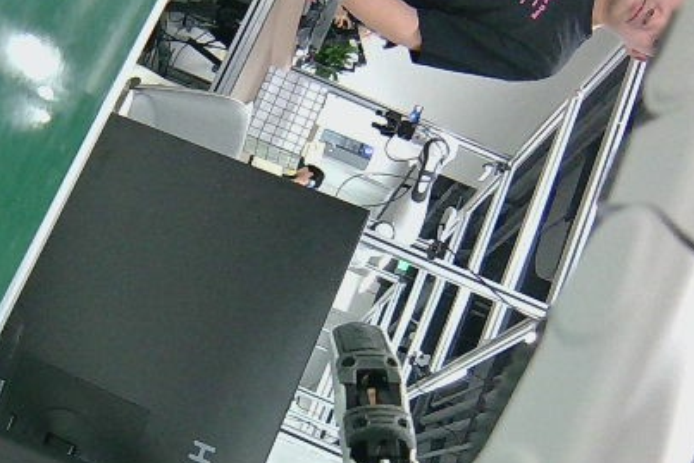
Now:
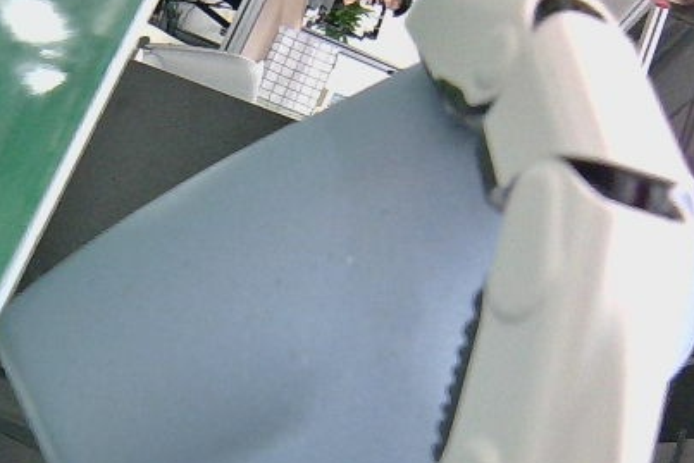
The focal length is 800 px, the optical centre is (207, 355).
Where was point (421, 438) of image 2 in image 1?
out of view
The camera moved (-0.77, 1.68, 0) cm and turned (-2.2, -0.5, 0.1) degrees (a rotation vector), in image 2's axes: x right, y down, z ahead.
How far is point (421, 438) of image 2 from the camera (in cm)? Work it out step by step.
In image 1: out of view, so can't triangulate
Estimated depth ≈ 11.8 cm
